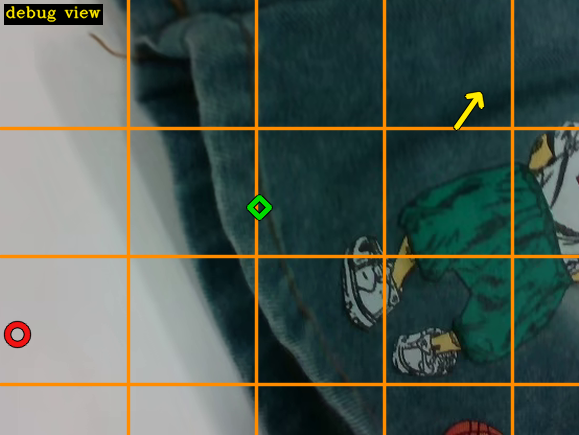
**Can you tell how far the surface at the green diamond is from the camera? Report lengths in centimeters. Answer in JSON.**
{"value_cm": 15.9}

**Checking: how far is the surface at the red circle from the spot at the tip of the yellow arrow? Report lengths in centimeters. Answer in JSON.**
{"value_cm": 14.7}

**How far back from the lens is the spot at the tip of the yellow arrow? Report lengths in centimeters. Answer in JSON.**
{"value_cm": 19.9}

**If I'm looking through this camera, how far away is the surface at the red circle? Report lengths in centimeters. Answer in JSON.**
{"value_cm": 14.0}

